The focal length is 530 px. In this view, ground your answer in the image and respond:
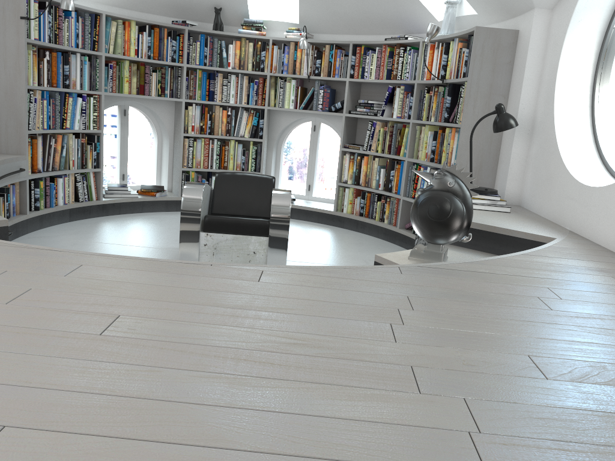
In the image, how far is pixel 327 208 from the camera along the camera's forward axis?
6241mm

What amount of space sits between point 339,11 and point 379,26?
1.51 ft

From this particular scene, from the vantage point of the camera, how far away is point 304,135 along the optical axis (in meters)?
29.3

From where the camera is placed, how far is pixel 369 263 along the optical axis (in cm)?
472

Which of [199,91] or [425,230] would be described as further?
[199,91]

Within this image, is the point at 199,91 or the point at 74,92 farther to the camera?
the point at 199,91

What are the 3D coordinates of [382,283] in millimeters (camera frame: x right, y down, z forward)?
(275, 252, 1941)

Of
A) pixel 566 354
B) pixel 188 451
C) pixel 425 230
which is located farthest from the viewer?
pixel 425 230

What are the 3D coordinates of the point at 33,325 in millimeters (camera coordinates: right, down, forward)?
(-696, 281, 1352)

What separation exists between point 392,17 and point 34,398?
5.32 metres

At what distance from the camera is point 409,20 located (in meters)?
5.46

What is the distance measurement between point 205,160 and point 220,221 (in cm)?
233

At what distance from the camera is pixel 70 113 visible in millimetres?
5059

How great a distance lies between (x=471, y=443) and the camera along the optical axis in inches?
40.0

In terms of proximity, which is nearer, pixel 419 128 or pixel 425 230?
pixel 425 230

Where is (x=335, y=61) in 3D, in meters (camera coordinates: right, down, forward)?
(0.31, -1.70, 5.90)

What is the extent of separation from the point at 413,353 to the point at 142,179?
81.0 ft

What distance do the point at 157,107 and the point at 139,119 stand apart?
62.4ft

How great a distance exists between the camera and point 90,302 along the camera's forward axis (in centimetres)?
153

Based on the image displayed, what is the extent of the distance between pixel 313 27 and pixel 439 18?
1.55 metres

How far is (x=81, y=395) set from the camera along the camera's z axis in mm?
1058

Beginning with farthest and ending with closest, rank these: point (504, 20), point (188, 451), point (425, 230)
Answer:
point (504, 20) > point (425, 230) > point (188, 451)

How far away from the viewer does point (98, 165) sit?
5463 mm
